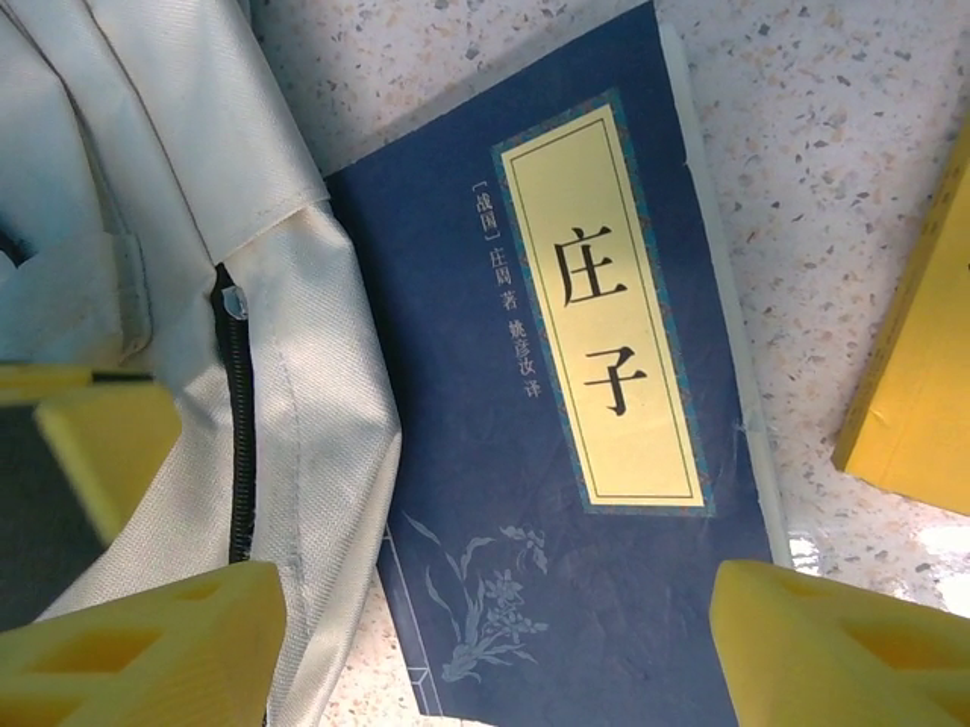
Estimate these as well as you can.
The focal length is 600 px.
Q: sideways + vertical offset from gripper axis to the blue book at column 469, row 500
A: left: 0.3 inches / down: 1.7 inches
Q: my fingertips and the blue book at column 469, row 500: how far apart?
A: 3.4 inches
